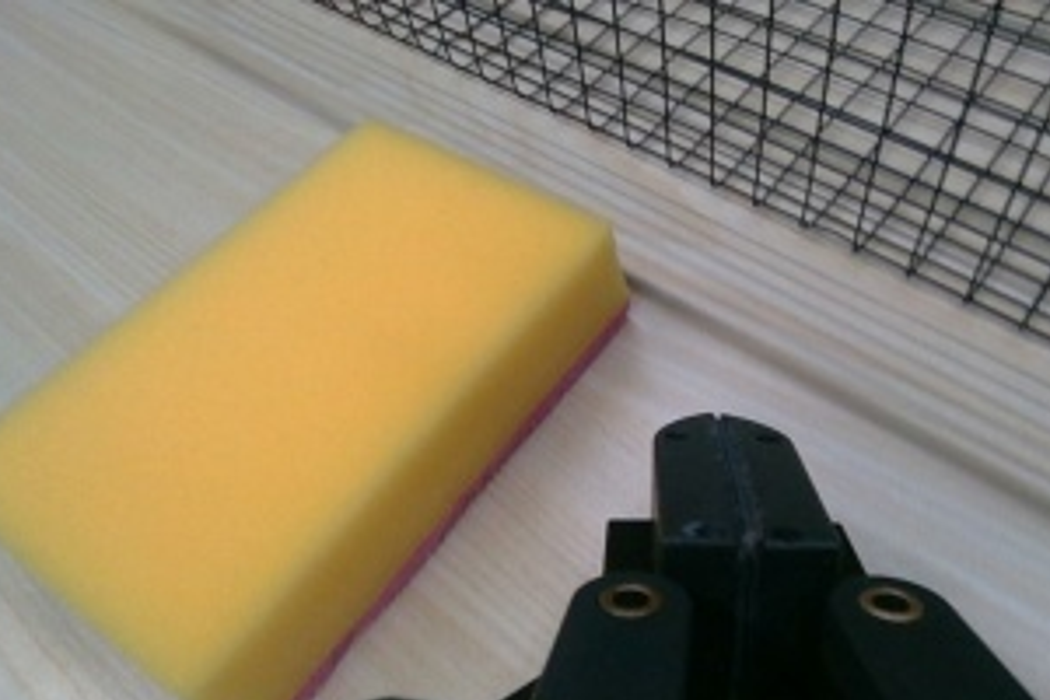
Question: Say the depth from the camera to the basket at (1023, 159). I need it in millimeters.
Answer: 187 millimeters

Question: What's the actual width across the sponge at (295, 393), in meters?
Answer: 0.073 meters

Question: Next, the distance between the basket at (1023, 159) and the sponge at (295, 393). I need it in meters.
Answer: 0.176 meters

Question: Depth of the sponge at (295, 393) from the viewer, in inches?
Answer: 5.4 inches

